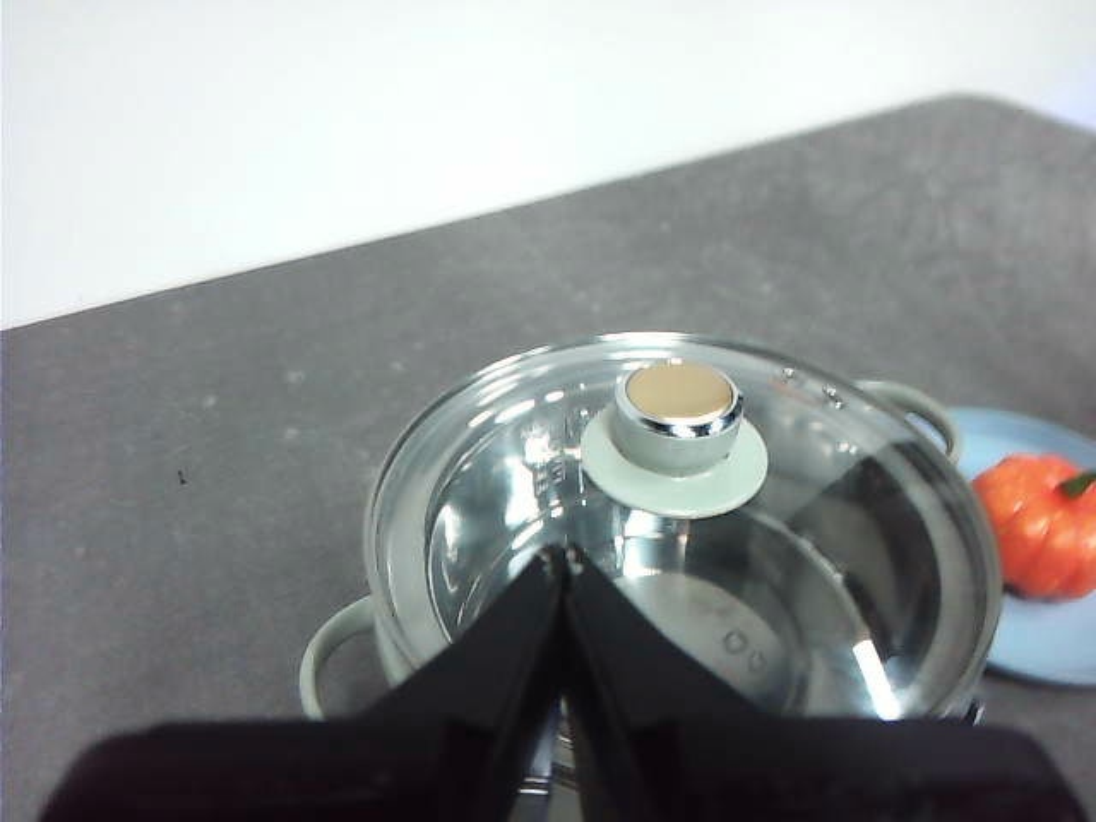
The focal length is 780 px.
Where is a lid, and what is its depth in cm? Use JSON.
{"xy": [709, 458], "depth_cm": 25.7}
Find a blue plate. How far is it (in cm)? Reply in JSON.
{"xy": [1045, 643], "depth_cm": 40.2}
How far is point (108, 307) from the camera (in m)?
0.708
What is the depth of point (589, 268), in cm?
72.6
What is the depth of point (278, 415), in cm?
58.2
